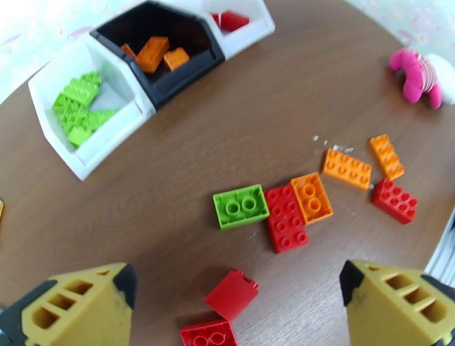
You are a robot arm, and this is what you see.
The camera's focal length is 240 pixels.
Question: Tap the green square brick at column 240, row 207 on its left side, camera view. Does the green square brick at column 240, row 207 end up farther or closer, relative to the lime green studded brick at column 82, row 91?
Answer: Farther

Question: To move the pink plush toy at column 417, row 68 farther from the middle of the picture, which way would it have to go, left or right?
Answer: Right

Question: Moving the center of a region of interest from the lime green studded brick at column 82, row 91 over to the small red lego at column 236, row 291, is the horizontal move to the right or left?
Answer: Right

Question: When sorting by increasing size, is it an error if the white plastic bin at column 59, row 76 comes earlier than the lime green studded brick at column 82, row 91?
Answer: Yes

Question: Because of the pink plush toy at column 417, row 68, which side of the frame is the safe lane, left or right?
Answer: Left

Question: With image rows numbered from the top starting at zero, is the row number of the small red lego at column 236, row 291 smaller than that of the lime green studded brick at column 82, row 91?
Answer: No

